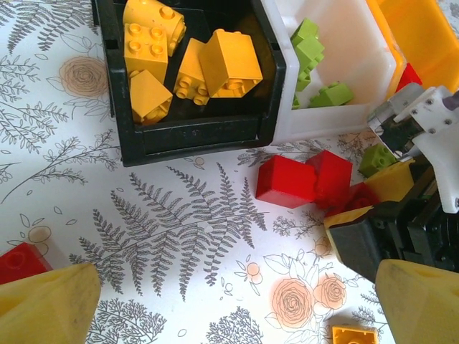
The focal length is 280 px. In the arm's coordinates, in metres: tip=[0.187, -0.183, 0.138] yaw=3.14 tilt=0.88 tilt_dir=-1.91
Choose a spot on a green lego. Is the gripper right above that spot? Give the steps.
Green lego: pixel (378, 158)
Spot straight below the gripper: (173, 278)
Offset right in the image: about 0.199 m
Offset up in the image: about 0.113 m
Image right, in the arm's axes = (cos(yaw), sin(yaw)) = (cos(3.14), sin(3.14)) = (-1.000, 0.002)
Image up, in the arm's axes = (-sin(yaw), cos(yaw)) = (-0.002, -1.000)
Move = offset right * image right + offset up * image up = 0.199 * (-1.000, 0.002) + 0.113 * (-0.002, -1.000) = (-0.199, -0.113) m
Goal = tip + move = (0.187, -0.183) + (-0.199, -0.113) = (-0.012, -0.296) m
Distance to move = sqrt((-0.199)^2 + (-0.113)^2) = 0.229 m
Lined up (within 0.02 m)? 0.229 >= 0.02, so no
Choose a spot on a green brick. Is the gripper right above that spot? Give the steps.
Green brick: pixel (308, 29)
Spot straight below the gripper: (173, 278)
Offset right in the image: about 0.119 m
Offset up in the image: about 0.243 m
Image right, in the arm's axes = (cos(yaw), sin(yaw)) = (cos(3.14), sin(3.14)) = (-1.000, 0.002)
Image up, in the arm's axes = (-sin(yaw), cos(yaw)) = (-0.002, -1.000)
Move = offset right * image right + offset up * image up = 0.119 * (-1.000, 0.002) + 0.243 * (-0.002, -1.000) = (-0.119, -0.243) m
Goal = tip + move = (0.187, -0.183) + (-0.119, -0.243) = (0.068, -0.426) m
Distance to move = sqrt((-0.119)^2 + (-0.243)^2) = 0.271 m
Lined up (within 0.02 m)? 0.271 >= 0.02, so no
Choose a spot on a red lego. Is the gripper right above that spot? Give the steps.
Red lego: pixel (285, 183)
Spot straight below the gripper: (173, 278)
Offset right in the image: about 0.080 m
Offset up in the image: about 0.071 m
Image right, in the arm's axes = (cos(yaw), sin(yaw)) = (cos(3.14), sin(3.14)) = (-1.000, 0.002)
Image up, in the arm's axes = (-sin(yaw), cos(yaw)) = (-0.002, -1.000)
Move = offset right * image right + offset up * image up = 0.080 * (-1.000, 0.002) + 0.071 * (-0.002, -1.000) = (-0.080, -0.071) m
Goal = tip + move = (0.187, -0.183) + (-0.080, -0.071) = (0.107, -0.254) m
Distance to move = sqrt((-0.080)^2 + (-0.071)^2) = 0.107 m
Lined up (within 0.02 m)? 0.107 >= 0.02, so no
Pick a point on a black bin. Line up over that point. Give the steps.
Black bin: pixel (230, 123)
Spot straight below the gripper: (173, 278)
Offset right in the image: about 0.029 m
Offset up in the image: about 0.109 m
Image right, in the arm's axes = (cos(yaw), sin(yaw)) = (cos(3.14), sin(3.14)) = (-1.000, 0.002)
Image up, in the arm's axes = (-sin(yaw), cos(yaw)) = (-0.002, -1.000)
Move = offset right * image right + offset up * image up = 0.029 * (-1.000, 0.002) + 0.109 * (-0.002, -1.000) = (-0.029, -0.109) m
Goal = tip + move = (0.187, -0.183) + (-0.029, -0.109) = (0.158, -0.292) m
Distance to move = sqrt((-0.029)^2 + (-0.109)^2) = 0.113 m
Lined up before the move (within 0.02 m)? 0.113 >= 0.02, so no
